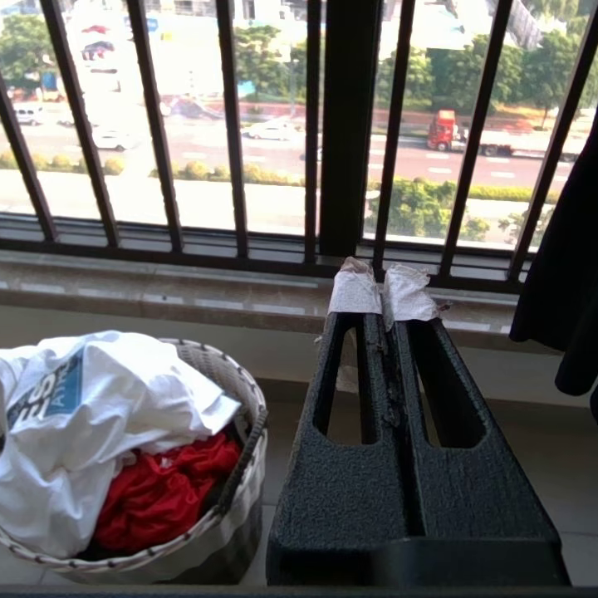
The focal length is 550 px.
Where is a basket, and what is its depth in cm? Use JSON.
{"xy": [208, 557], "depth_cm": 72.0}
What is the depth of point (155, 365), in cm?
71.7
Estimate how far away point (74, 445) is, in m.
0.655
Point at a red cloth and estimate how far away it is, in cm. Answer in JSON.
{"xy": [159, 488], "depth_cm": 65.2}
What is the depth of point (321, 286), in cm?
105.2
